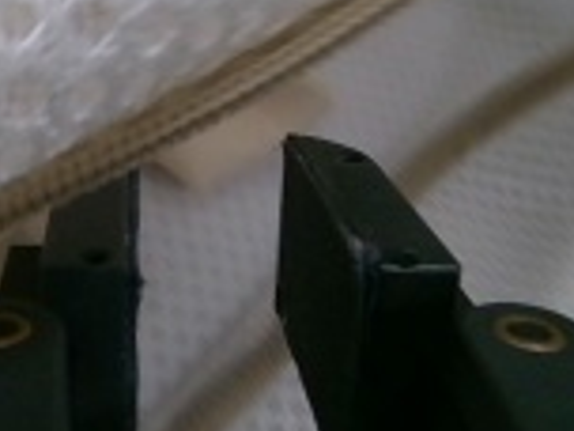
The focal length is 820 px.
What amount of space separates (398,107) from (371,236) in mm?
89

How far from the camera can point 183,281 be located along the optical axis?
138mm

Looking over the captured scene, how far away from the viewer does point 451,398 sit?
0.079 m

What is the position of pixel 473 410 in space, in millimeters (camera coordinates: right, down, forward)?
(15, 16, 74)

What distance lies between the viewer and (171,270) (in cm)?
13.9

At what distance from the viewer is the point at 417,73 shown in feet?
0.562

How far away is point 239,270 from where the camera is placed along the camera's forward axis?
14.3 centimetres

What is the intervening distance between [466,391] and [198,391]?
0.210 ft

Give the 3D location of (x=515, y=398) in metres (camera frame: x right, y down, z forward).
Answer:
(0.018, 0.014, 0.070)

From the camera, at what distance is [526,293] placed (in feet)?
0.538

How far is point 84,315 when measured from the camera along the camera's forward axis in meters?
0.076

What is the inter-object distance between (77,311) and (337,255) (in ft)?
0.088

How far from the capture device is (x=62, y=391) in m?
0.064

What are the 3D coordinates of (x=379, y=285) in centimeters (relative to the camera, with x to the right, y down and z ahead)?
(0.8, 0.6, 8.0)

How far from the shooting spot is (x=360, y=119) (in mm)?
166

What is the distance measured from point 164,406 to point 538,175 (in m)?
0.091
